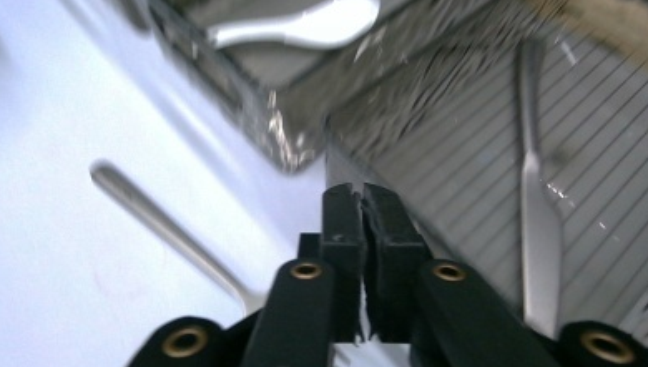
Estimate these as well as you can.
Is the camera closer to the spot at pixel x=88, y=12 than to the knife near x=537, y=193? no
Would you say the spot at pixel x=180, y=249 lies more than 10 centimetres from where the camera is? yes
